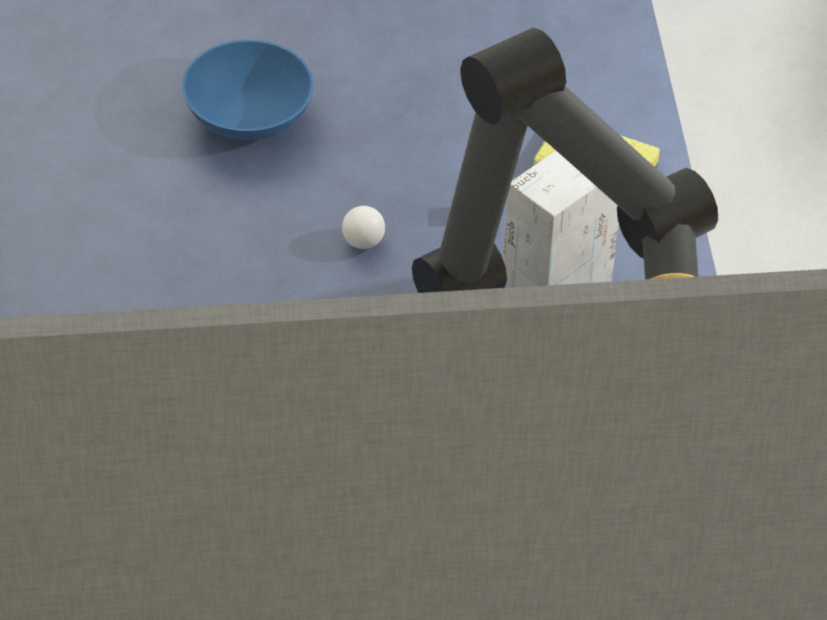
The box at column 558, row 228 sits 2.62 meters from the camera.
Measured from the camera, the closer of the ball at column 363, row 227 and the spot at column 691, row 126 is the ball at column 363, row 227.
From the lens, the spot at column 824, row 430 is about 2.21 meters away.
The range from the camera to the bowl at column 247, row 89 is 2.93 meters.
